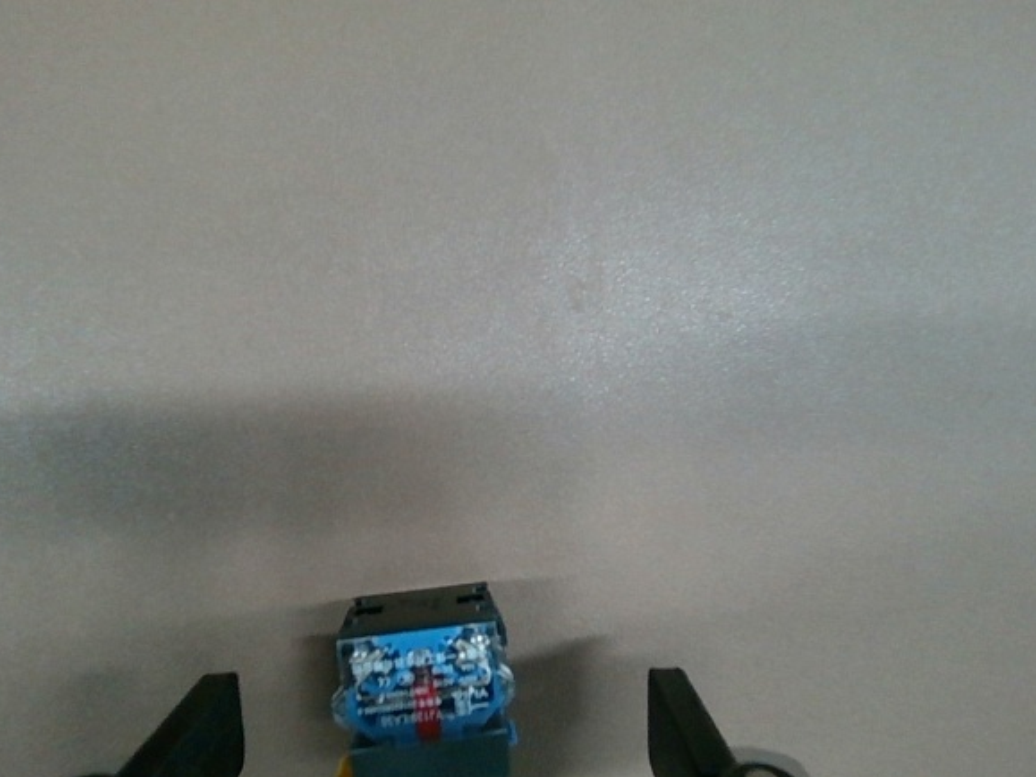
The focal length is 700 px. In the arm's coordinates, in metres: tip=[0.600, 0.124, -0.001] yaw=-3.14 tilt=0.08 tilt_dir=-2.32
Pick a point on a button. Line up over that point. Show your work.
Button: at (421, 688)
Where the gripper would land: (445, 682)
Gap right in the picture ≈ -0.005 m
Gap up in the picture ≈ 0.009 m
Picture right, in the arm's axes = (cos(yaw), sin(yaw)) = (cos(-3.14), sin(-3.14)) = (-1.000, -0.002)
Picture up, in the arm's axes = (-sin(yaw), cos(yaw)) = (0.002, -1.000)
Move = gap right × picture right + gap up × picture up = -0.005 × (-1.000, -0.002) + 0.009 × (0.002, -1.000) = (0.005, -0.009) m
Goal = tip + move = (0.600, 0.124) + (0.005, -0.009) = (0.605, 0.115) m
Distance to move = √(0.005² + (-0.009)²) = 0.010 m
Already lined up (within 0.02 m)? 0.010 < 0.02, so yes
